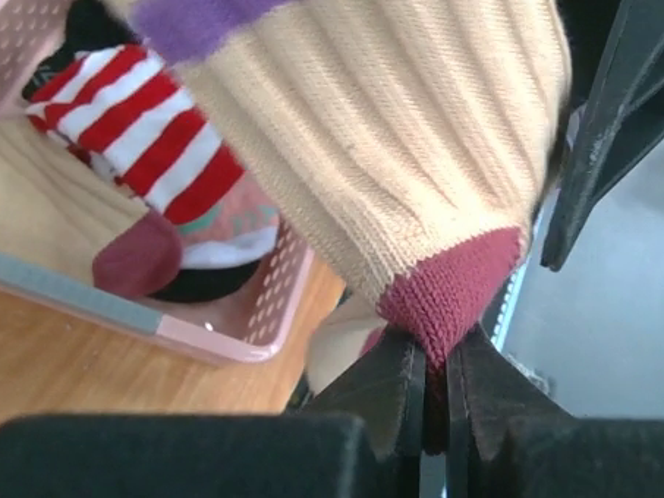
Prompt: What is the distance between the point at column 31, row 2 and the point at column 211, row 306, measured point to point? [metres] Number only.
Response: 0.209

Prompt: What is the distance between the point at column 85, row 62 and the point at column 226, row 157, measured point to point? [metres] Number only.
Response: 0.098

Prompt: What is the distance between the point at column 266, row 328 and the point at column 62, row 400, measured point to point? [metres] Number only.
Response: 0.120

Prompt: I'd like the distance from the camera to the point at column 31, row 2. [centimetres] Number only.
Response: 39.9

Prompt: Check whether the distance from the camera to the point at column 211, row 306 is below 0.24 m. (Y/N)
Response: N.

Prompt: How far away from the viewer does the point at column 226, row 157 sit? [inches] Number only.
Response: 15.3

